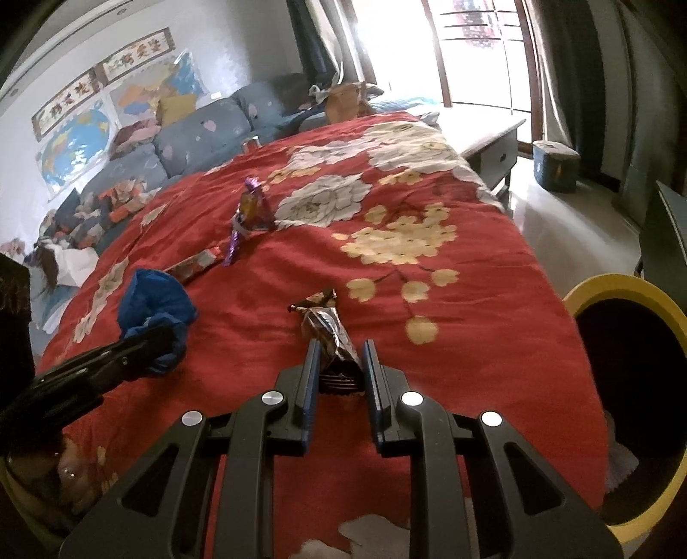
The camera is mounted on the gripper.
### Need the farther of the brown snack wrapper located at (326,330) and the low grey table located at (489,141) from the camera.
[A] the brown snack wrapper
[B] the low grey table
B

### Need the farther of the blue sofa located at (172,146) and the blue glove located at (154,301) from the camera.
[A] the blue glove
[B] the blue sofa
B

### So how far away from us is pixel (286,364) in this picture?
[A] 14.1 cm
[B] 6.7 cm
A

